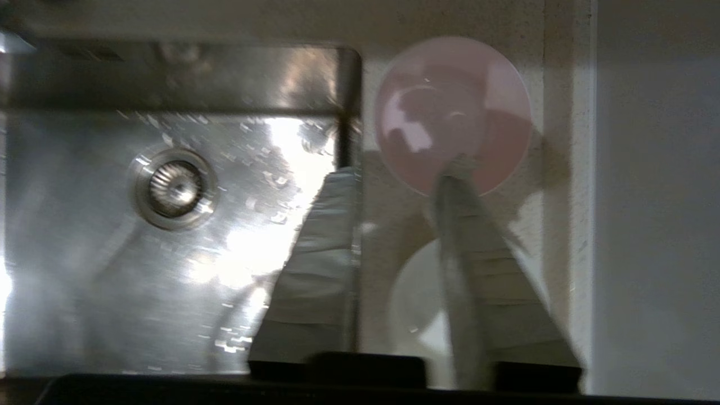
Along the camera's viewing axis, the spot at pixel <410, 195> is 311 mm out.
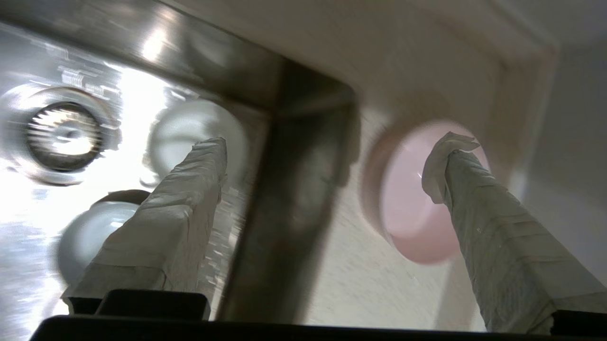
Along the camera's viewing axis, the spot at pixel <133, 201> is 402 mm out.
